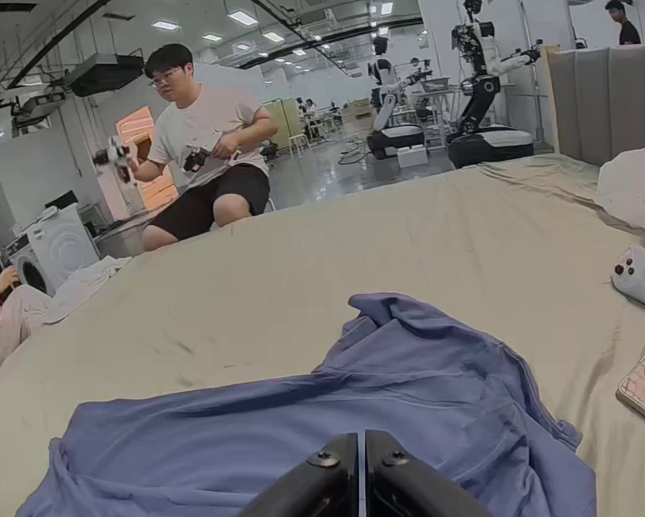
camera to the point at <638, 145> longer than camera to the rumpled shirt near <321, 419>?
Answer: Yes.
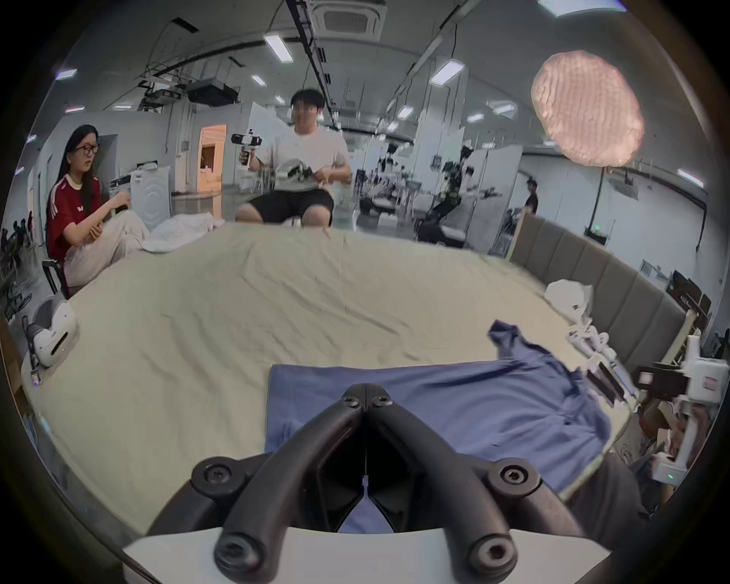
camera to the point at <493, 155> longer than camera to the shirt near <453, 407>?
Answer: Yes.
